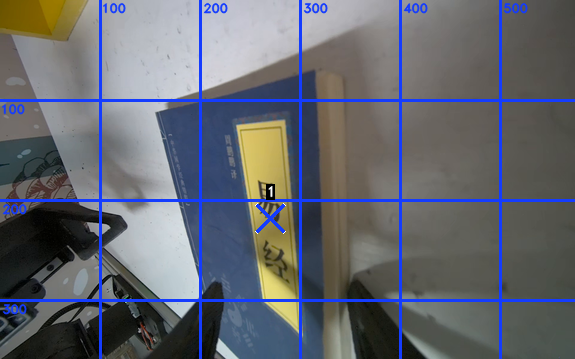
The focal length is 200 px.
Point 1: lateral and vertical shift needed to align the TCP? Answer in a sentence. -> The lateral and vertical move bringing the gripper in line with point 1 is 0.6 centimetres left and 3.1 centimetres up.
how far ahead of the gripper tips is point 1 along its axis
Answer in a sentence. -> In the gripper's forward direction, the gap from the tips to point 1 measures 1.2 centimetres.
